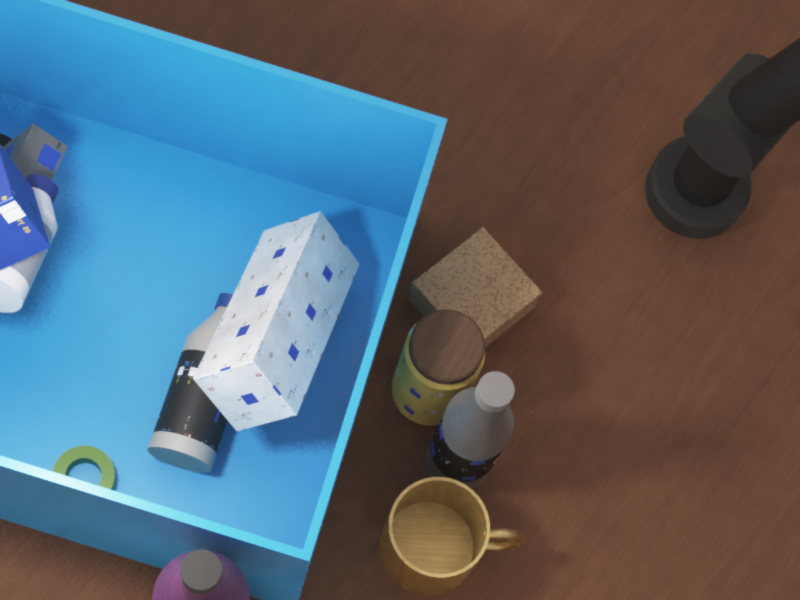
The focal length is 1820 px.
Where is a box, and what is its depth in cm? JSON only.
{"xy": [277, 323], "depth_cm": 156.2}
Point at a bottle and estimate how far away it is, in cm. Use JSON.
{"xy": [473, 431], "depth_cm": 152.6}
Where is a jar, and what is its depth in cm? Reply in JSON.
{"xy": [437, 364], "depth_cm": 156.8}
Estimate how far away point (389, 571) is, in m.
1.634
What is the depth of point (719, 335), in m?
1.756
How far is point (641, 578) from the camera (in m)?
1.668
